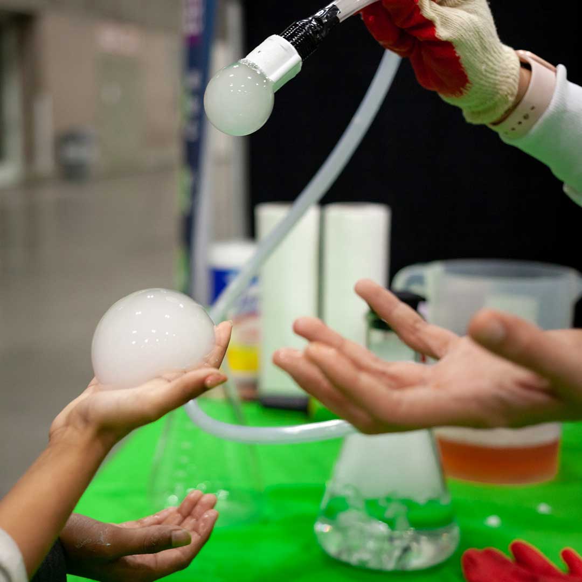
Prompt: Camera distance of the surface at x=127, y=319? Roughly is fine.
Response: 3 ft

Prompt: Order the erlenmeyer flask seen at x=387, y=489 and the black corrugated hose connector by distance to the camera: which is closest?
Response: the black corrugated hose connector

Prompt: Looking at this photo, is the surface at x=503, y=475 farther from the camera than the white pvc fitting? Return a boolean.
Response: true

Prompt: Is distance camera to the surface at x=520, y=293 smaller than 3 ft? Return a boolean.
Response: false

